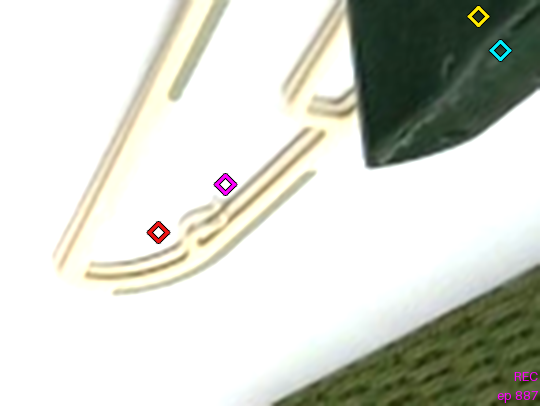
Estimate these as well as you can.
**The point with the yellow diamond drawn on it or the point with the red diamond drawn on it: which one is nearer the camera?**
The point with the yellow diamond drawn on it.

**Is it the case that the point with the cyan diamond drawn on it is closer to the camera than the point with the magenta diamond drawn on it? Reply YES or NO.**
YES.

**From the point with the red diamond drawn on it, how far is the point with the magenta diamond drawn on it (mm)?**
About 43 mm.

